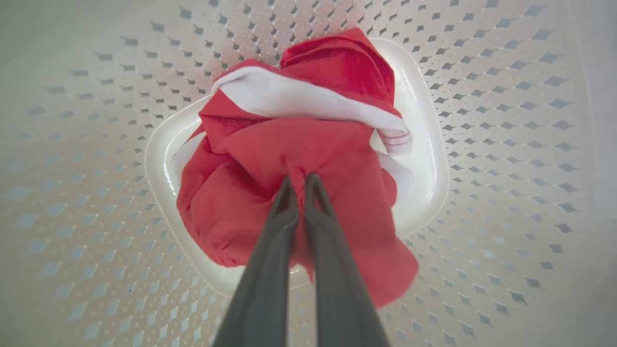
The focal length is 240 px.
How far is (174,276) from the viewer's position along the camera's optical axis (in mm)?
184

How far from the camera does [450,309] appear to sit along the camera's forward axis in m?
0.17

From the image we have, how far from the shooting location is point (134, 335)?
0.14 meters

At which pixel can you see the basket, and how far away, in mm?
(481, 145), 195 mm

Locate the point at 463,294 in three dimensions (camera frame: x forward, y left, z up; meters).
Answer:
(0.173, -0.118, -0.095)

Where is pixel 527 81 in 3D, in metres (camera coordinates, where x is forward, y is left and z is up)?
(0.143, -0.139, 0.054)

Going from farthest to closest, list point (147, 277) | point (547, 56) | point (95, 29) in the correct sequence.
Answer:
point (147, 277) → point (547, 56) → point (95, 29)

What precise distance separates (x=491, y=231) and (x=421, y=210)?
0.07 m

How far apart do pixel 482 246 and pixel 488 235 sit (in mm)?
10

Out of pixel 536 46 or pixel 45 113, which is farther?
pixel 536 46

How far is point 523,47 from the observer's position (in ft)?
0.45

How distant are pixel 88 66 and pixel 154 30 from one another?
0.110 feet

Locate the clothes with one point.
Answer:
[288,140]

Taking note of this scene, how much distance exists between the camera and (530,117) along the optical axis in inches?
5.91

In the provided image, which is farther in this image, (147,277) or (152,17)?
(147,277)

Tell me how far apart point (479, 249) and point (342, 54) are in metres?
0.19

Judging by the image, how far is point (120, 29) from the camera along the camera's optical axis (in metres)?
0.09

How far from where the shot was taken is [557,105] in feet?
0.44

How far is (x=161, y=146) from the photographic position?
0.19 meters
